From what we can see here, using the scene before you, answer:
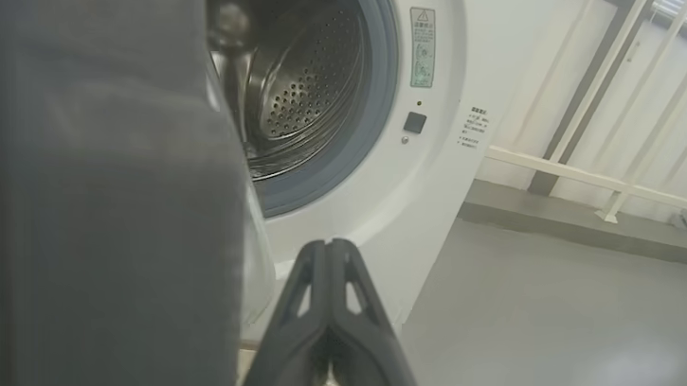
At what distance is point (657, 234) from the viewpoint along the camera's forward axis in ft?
5.41

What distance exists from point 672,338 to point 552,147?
65.2 centimetres

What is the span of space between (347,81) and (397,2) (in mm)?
92

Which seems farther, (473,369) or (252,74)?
(473,369)

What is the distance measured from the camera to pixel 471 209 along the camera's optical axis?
1529 millimetres

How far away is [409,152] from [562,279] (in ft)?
3.27

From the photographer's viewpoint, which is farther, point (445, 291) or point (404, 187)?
point (445, 291)

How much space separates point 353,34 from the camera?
451mm

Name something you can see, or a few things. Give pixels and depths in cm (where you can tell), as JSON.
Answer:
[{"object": "door", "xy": [18, 217]}, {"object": "white railing", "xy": [683, 77], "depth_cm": 141.9}]

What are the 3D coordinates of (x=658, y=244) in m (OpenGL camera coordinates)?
(1.074, -0.177, -1.600)

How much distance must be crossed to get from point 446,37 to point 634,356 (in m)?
0.99

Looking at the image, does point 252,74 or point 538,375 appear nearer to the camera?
point 252,74

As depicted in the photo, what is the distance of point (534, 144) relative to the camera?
1552 millimetres

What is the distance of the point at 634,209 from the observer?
1.67 meters

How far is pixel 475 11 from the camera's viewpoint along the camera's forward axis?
441mm

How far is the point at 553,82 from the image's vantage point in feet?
4.80

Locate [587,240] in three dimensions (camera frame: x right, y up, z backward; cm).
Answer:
(81.8, -16.1, -157.6)

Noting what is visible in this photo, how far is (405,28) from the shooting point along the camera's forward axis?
45.2 centimetres
